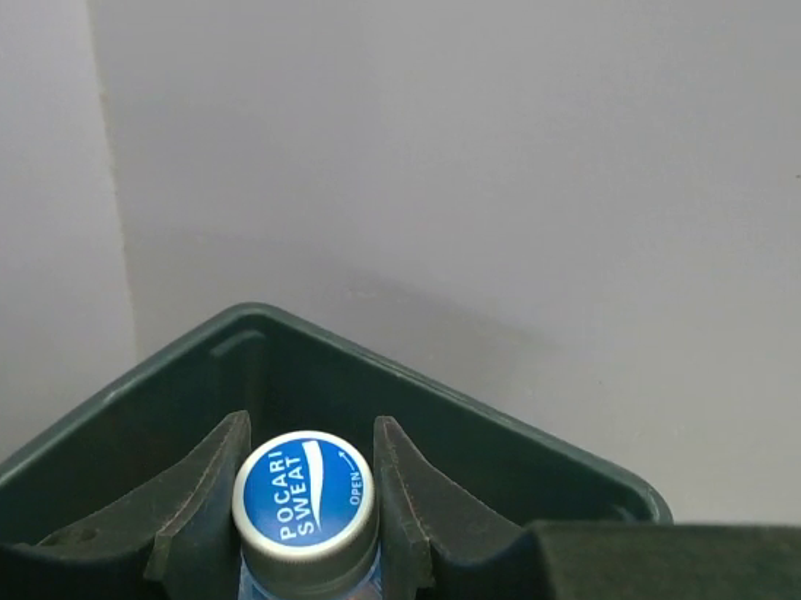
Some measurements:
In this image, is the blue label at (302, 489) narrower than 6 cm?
Yes
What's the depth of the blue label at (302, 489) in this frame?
The camera is 11.9 cm from the blue label at (302, 489).
